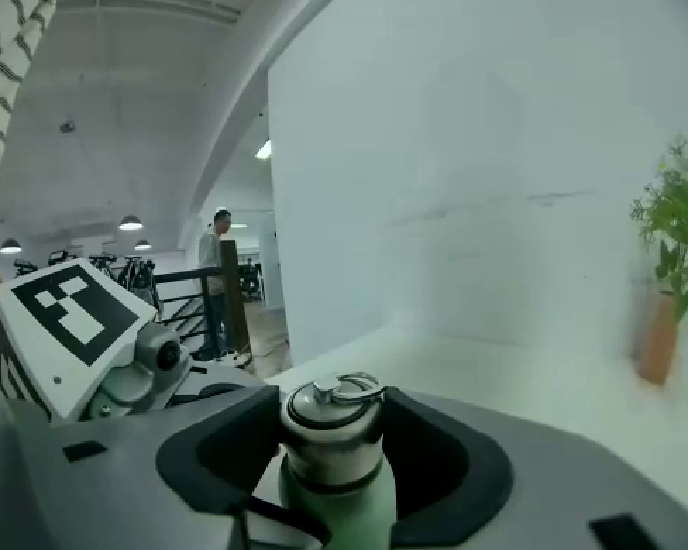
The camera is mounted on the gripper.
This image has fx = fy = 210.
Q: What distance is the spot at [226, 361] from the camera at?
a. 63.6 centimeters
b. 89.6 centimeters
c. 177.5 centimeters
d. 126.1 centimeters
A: c.
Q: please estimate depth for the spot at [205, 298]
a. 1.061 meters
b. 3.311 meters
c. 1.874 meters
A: c.
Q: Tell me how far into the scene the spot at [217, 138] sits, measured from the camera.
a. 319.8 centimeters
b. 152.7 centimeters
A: b.
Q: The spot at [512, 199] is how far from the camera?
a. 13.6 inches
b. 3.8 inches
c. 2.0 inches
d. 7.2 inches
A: a.
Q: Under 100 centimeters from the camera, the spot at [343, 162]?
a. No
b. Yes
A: b.
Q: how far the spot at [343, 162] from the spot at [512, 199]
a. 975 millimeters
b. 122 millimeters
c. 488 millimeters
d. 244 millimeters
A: c.
